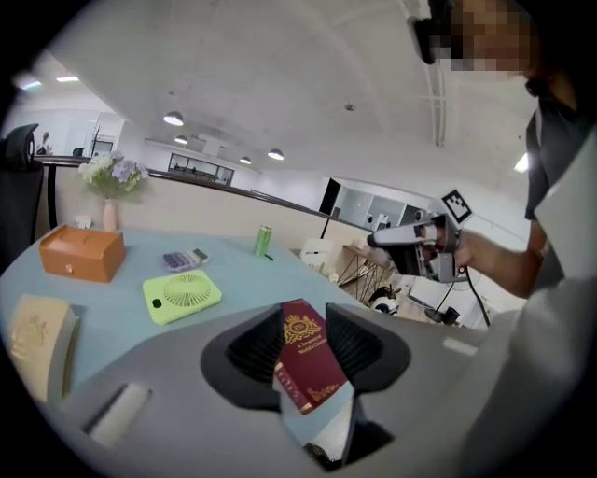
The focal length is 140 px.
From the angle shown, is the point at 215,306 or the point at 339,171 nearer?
the point at 215,306

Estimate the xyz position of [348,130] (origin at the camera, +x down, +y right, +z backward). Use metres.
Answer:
(-3.063, 1.397, -3.367)

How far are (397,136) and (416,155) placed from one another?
2.328ft

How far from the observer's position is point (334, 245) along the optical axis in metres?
1.570

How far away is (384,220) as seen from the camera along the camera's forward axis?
4796 millimetres

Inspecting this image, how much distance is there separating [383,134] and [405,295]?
402.7 cm

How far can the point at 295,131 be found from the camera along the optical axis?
409.0cm

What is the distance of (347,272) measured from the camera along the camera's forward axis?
1.904 meters

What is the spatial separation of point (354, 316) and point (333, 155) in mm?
4694

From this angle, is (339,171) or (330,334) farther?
(339,171)

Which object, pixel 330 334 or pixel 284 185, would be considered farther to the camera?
pixel 284 185

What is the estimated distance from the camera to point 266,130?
429.6 centimetres

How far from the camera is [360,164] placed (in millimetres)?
3396

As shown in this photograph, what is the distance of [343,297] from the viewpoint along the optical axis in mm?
527

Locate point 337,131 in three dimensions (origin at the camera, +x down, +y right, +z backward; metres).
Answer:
(-3.168, 1.120, -3.576)

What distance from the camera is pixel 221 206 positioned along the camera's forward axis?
65.4 centimetres

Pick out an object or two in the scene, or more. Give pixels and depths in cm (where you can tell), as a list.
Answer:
- flower vase [110,187]
- green can [263,240]: 61.1 cm
- maroon book [303,359]: 20.2 cm

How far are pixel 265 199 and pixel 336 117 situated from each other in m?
3.807
